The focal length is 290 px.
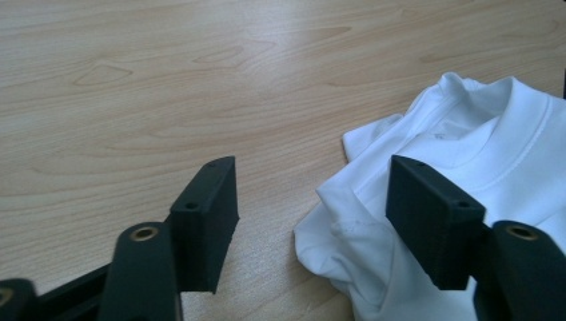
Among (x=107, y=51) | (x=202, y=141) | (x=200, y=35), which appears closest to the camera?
(x=202, y=141)

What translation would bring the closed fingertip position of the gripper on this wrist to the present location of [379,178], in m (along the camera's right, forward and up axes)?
(0.033, 0.013, 0.000)

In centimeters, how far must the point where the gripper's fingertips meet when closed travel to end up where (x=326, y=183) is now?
1.1

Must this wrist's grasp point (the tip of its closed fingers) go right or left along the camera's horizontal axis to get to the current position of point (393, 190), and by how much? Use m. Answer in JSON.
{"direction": "right", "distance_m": 0.027}

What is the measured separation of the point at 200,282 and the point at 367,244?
0.157 feet

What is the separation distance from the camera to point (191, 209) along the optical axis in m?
0.070

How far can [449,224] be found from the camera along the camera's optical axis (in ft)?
0.227

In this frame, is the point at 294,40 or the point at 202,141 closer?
the point at 202,141

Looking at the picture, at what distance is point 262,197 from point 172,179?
0.149ft

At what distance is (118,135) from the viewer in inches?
5.96

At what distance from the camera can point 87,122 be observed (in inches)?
6.01

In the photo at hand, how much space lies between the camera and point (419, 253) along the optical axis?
80 mm

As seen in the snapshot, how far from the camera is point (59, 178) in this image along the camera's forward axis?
0.135 m

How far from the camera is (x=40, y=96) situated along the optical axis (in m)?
0.156

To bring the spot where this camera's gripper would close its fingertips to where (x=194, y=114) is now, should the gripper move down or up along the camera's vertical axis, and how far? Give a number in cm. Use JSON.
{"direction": "up", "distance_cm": 3.4}

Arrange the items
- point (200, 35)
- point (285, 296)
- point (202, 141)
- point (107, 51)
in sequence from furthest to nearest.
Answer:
point (200, 35), point (107, 51), point (202, 141), point (285, 296)

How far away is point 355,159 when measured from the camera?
0.131 m

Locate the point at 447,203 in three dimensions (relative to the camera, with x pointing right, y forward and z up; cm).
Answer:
(4.0, 7.0, -1.0)

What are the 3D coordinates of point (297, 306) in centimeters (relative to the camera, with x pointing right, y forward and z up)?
(0.6, 12.4, -6.3)

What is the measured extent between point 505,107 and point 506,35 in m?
0.200

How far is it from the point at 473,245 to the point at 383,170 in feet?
0.209

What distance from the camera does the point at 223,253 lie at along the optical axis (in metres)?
0.086

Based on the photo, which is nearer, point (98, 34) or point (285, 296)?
point (285, 296)

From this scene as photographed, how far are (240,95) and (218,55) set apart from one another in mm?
39

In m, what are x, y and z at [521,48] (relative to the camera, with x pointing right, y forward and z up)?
(0.226, 0.273, 0.106)

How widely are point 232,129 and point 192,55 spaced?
0.066 meters

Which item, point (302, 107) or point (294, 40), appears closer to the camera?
point (302, 107)
